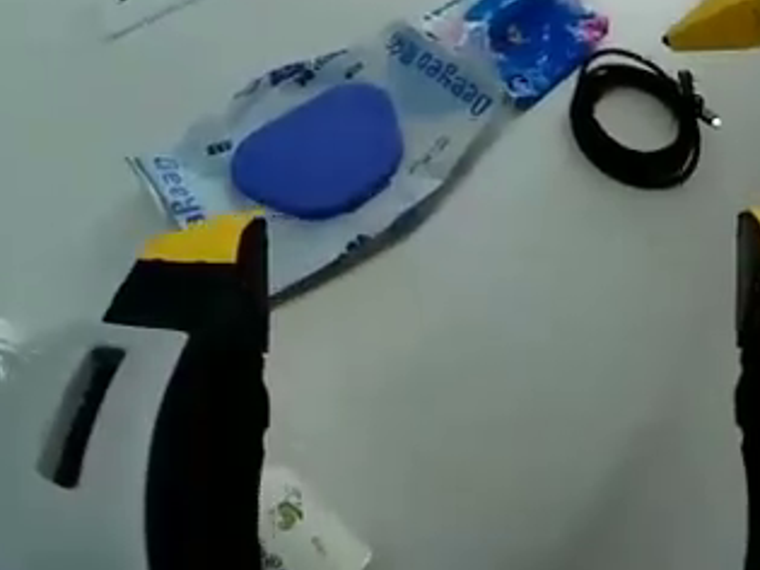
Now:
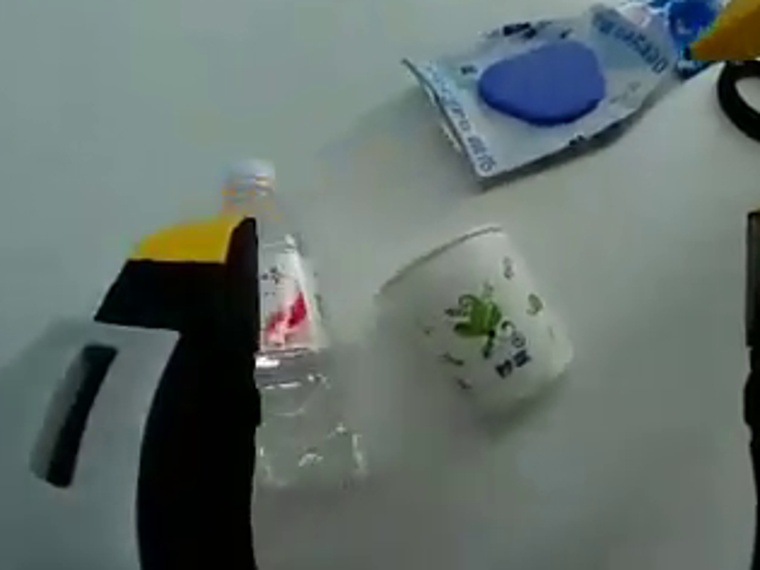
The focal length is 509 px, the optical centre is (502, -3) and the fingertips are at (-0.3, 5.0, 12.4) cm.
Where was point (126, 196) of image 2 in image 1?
out of view
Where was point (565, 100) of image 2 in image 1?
[348, 177]
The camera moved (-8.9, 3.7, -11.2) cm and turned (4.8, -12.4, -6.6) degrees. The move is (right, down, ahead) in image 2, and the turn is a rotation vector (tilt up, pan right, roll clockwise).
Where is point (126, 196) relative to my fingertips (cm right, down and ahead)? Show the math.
In image 1: out of view, so can't triangulate
Depth ~ 23.6 cm
Right of the camera ~ -23.5 cm
Down from the camera ~ 12.5 cm
From the fingertips = (right, down, depth) - fingertips = (-23.5, 12.5, 23.6) - (-0.3, 5.0, 12.4) = (-23.2, 7.5, 11.2) cm
Would the fingertips close on that exact spot? no
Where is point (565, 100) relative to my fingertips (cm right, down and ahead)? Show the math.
In image 1: (348, 177)
Lens distortion: too large to triangulate
Depth ~ 37.4 cm
Right of the camera = (x - centre x) * depth / focal length = (565 - 502) * 37.4 / 509 = 4.6 cm
Down from the camera = (y - centre y) * depth / focal length = (100 - (-3)) * 37.4 / 509 = 7.6 cm
From the fingertips = (right, down, depth) - fingertips = (4.6, 7.6, 37.4) - (-0.3, 5.0, 12.4) = (4.9, 2.6, 25.0) cm
Would the fingertips close on that exact spot? no
